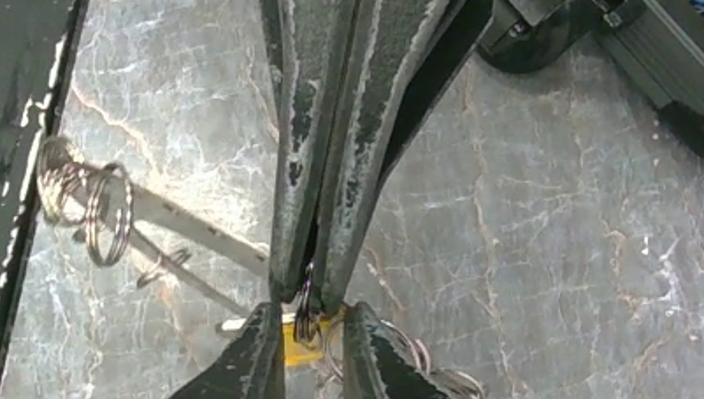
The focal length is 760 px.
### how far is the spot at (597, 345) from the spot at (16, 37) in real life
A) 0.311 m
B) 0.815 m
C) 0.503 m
A

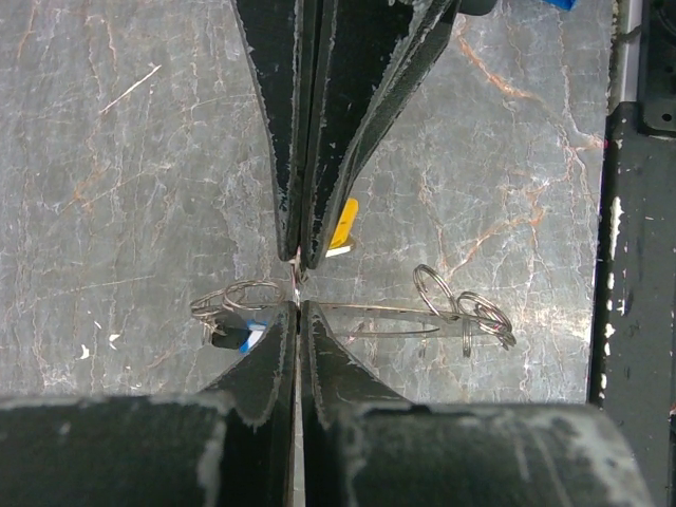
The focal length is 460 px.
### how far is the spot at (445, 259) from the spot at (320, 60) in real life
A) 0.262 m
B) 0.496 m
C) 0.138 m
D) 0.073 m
A

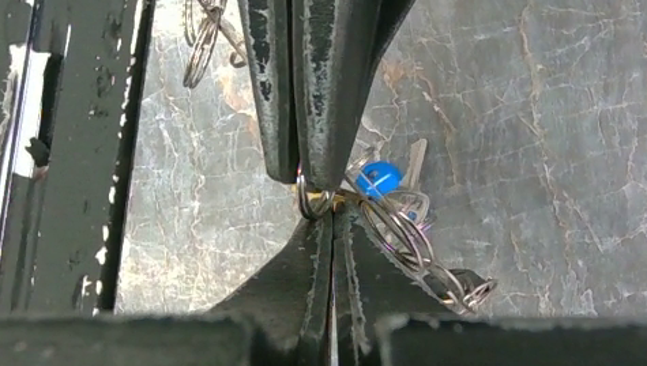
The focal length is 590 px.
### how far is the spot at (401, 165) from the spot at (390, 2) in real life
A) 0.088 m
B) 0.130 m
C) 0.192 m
C

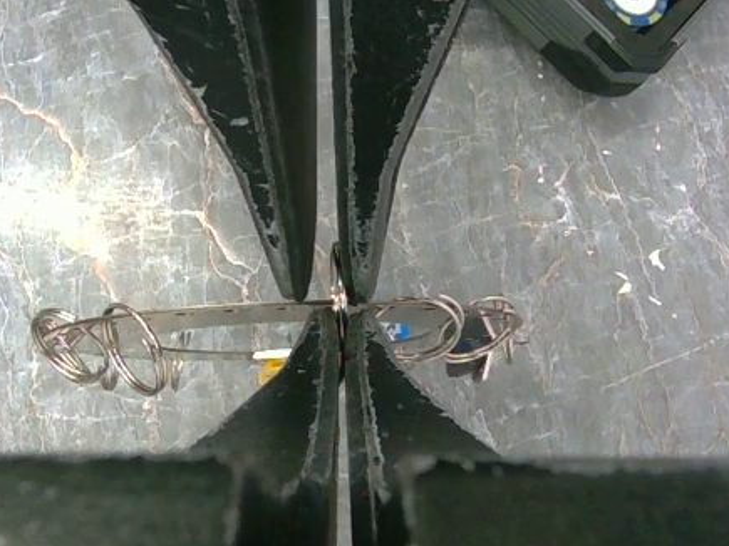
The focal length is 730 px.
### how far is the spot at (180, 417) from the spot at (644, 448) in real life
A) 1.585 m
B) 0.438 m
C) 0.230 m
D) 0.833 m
C

